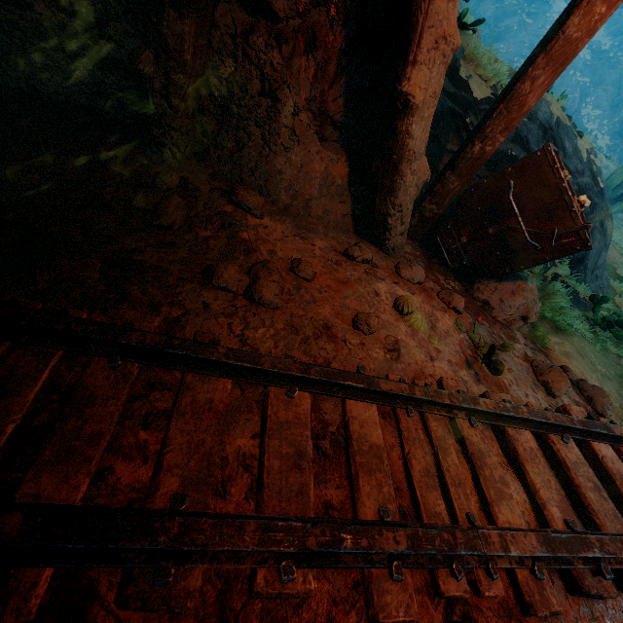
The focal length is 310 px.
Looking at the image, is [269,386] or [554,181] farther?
[554,181]

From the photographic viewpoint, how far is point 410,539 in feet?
4.07

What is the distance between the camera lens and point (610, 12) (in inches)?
84.8

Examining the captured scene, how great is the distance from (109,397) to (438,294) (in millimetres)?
2655

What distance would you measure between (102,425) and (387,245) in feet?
8.59

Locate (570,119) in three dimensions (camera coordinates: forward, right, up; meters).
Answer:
(6.13, 5.10, 3.78)

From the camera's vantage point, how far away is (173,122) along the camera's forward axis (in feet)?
7.41

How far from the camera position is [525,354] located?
3131mm

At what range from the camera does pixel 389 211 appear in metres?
2.79

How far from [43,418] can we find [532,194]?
3822 mm

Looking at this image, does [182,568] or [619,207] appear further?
[619,207]

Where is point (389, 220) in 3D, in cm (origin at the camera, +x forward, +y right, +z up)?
(284, 71, 83)

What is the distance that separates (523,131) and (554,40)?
290 cm

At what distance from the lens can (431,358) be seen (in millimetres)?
2324

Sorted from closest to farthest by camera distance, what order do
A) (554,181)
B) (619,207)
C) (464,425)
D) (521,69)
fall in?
(464,425)
(521,69)
(554,181)
(619,207)

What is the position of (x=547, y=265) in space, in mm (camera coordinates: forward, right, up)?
(5156, 3907, 765)

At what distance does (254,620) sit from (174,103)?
2819 mm

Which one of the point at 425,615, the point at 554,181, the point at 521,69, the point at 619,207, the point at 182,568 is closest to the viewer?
the point at 182,568

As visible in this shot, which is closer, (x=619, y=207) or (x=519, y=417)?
(x=519, y=417)

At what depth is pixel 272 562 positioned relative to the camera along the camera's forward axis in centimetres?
109

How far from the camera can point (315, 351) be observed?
1859 mm

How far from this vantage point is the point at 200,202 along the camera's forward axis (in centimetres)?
234

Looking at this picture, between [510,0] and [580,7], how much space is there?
180 feet
